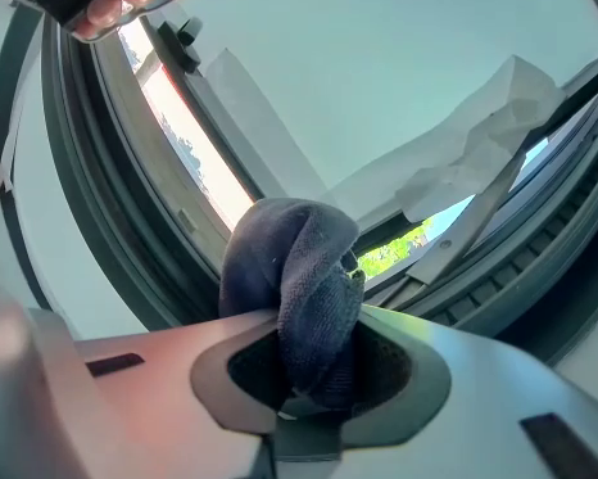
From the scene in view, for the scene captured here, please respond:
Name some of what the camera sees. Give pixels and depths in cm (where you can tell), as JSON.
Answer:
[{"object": "dark frame rails", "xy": [132, 224]}, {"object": "cloth", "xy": [295, 287], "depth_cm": 8.1}]

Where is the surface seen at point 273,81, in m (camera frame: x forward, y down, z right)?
(0.216, -0.213, -0.042)

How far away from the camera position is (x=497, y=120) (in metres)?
0.112

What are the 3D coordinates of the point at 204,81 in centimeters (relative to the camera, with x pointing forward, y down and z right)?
(22.5, -22.6, -15.1)

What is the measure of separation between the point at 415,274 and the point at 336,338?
9.5 centimetres

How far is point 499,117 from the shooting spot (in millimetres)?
109

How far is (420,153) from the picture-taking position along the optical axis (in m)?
0.183

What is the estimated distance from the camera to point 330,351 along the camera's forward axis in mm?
76

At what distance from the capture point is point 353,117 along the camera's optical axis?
0.206 m

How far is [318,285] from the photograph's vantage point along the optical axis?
7.9 centimetres

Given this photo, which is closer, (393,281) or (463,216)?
(463,216)

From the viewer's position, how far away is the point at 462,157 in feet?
0.459

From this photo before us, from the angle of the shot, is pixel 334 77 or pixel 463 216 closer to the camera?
pixel 463 216

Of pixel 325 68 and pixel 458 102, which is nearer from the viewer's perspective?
pixel 458 102

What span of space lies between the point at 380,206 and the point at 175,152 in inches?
10.24

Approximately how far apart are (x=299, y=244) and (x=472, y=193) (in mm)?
156

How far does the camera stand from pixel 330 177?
0.248 meters

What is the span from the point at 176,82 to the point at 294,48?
0.558 ft
